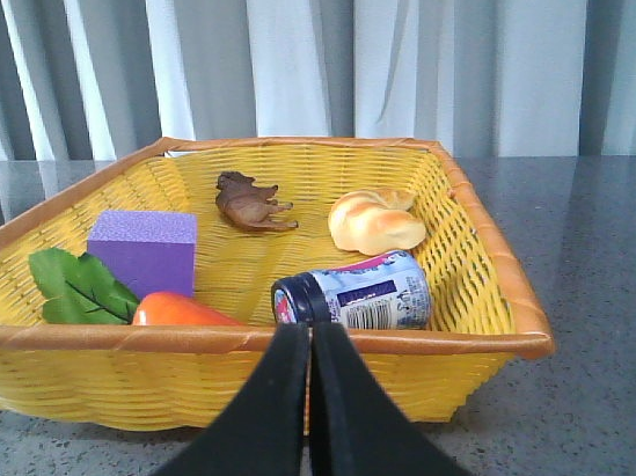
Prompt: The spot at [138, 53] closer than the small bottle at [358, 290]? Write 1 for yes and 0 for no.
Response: 0

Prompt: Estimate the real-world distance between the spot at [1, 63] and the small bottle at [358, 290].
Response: ~27.3 inches.

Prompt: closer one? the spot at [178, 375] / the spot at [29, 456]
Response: The spot at [178, 375].

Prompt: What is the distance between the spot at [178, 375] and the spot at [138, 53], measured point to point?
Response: ~24.2 inches.

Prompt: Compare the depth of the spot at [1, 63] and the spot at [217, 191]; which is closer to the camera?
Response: The spot at [217, 191].

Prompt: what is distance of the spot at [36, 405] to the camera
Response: ~10.1 inches.

